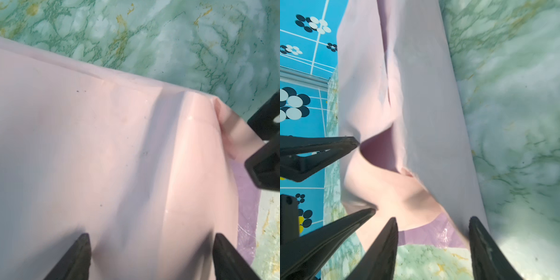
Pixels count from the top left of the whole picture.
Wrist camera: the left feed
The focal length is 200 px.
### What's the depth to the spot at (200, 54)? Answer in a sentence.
The photo places the spot at (200, 54) at a depth of 0.189 m.

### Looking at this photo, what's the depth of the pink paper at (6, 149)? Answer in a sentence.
In camera coordinates, the pink paper at (6, 149) has a depth of 0.112 m.

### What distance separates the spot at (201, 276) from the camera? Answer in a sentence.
The distance from the camera to the spot at (201, 276) comes out to 0.094 m.

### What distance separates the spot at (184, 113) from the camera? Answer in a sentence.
The estimated depth of the spot at (184, 113) from the camera is 0.095 m.

